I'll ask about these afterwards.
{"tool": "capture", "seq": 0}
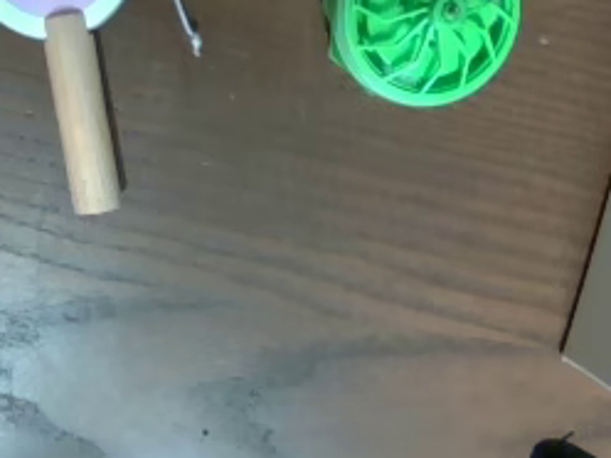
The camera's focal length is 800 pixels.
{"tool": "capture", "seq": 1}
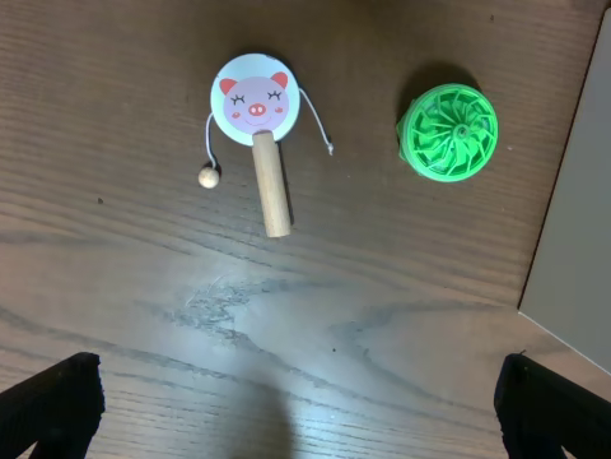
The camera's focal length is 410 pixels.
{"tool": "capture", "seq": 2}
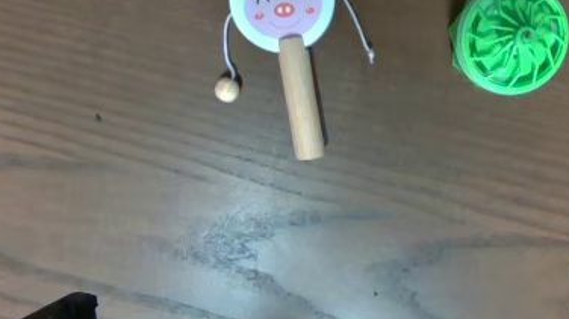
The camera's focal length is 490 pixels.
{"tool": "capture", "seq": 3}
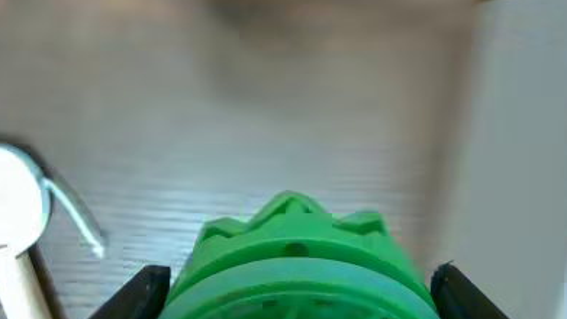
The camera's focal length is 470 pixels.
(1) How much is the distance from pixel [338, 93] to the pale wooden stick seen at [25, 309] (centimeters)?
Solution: 16.1 cm
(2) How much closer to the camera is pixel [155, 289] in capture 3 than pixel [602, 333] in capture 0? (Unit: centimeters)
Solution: 19.9 cm
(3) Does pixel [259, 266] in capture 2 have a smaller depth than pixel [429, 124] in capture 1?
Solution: No
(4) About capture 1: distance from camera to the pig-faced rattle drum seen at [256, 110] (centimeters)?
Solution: 22.9 cm
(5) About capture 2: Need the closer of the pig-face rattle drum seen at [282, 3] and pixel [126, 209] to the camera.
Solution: The pig-face rattle drum seen at [282, 3]
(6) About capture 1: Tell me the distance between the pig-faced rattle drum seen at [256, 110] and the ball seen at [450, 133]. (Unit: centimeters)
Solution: 10.5 cm
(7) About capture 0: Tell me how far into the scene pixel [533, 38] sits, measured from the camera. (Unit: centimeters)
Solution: 26.8 cm
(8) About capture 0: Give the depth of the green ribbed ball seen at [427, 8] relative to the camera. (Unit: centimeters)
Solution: 22.8 cm
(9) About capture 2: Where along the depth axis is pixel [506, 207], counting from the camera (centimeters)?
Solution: 25.4 cm
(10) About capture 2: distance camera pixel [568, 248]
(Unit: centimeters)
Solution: 25.6 cm
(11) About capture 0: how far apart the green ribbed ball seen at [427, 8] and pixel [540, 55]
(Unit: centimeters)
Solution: 5.8 cm
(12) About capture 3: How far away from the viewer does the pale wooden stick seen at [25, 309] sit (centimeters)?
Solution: 20.1 cm
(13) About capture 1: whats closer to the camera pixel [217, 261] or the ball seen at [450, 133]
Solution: The ball seen at [450, 133]
